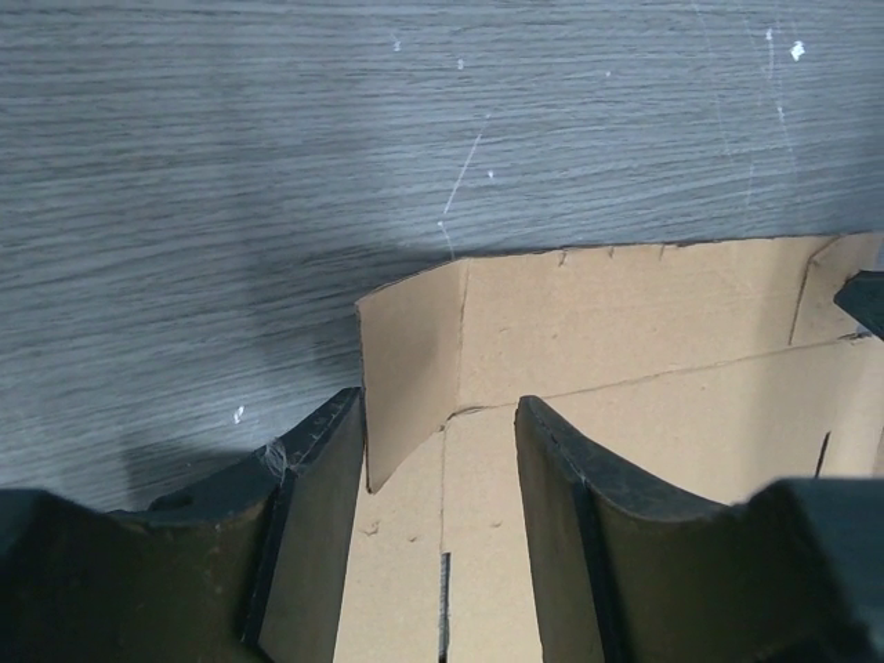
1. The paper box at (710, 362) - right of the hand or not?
yes
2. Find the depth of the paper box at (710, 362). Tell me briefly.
It's roughly 25.4 cm from the lens.
